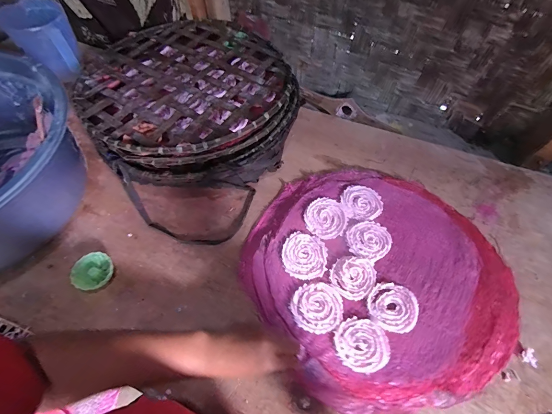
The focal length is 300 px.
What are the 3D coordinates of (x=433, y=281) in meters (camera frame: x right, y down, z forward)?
(0.260, 0.123, 0.488)

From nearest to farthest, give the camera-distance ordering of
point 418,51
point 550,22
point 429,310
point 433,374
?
point 433,374
point 429,310
point 550,22
point 418,51

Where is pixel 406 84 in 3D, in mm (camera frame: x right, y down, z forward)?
(337, -317, 759)

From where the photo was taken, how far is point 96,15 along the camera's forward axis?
0.79m

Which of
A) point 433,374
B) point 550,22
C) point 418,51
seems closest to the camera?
point 433,374

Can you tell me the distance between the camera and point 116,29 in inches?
31.05

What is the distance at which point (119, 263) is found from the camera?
1.718ft

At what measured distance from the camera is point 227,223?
1.822 feet

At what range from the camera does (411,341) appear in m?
0.44

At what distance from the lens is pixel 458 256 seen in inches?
19.79

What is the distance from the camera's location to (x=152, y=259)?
52.5 centimetres

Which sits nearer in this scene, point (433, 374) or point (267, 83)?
point (433, 374)

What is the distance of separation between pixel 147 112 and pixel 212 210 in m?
0.21

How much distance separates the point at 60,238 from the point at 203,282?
0.28m

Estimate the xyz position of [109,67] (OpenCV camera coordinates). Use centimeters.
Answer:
(-34.0, -28.5, 60.6)

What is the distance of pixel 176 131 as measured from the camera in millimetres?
500

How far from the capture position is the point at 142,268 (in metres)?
0.52

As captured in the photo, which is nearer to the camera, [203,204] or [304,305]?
[304,305]

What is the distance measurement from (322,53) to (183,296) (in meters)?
0.69

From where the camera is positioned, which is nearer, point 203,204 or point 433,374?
point 433,374

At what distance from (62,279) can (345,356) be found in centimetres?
46.9

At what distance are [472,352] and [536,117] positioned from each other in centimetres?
57.0

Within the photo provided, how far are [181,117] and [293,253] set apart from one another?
12.61 inches
